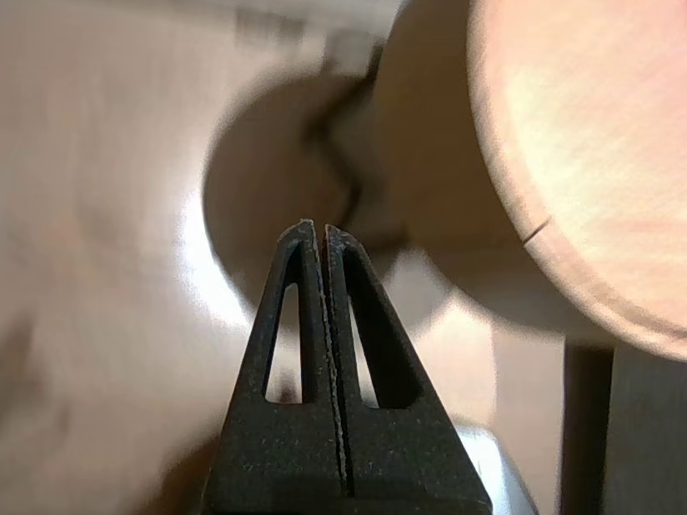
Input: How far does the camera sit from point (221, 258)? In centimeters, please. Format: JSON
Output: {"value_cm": 87.5}
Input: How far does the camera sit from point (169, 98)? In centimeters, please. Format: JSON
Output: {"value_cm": 84.9}
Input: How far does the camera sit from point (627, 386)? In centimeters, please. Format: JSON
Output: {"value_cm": 94.8}
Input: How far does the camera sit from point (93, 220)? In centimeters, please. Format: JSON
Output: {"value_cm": 80.5}
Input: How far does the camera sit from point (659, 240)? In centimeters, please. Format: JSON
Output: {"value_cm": 40.8}
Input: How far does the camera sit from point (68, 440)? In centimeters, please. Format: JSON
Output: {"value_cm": 78.9}
